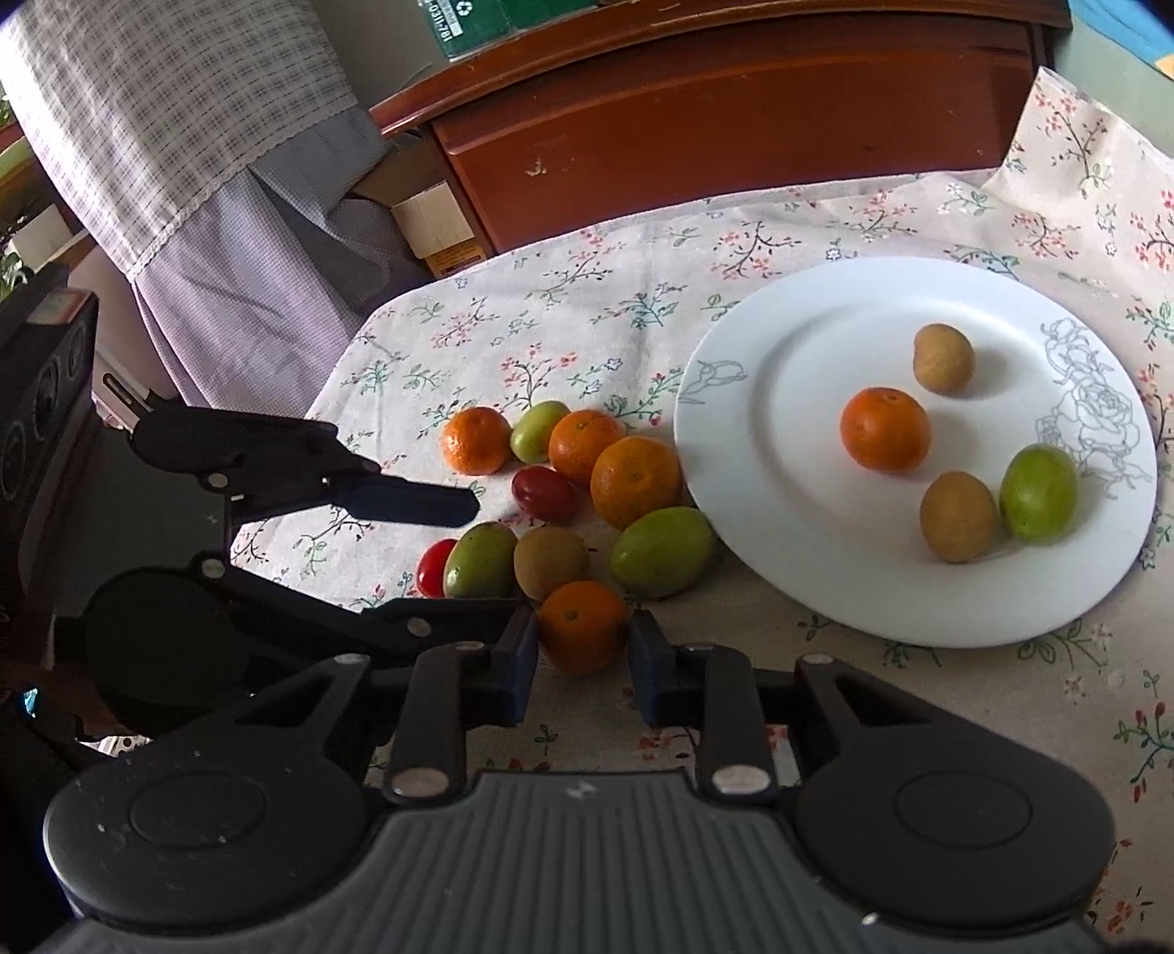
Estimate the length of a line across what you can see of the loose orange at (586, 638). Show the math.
Actual size ≈ 2.7 cm
Endpoints: (577, 581), (593, 673)
Apparent size = √((593 - 577)² + (673 - 581)²) = 93 px
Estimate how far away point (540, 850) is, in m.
0.047
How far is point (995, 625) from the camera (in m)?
0.117
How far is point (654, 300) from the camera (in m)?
0.300
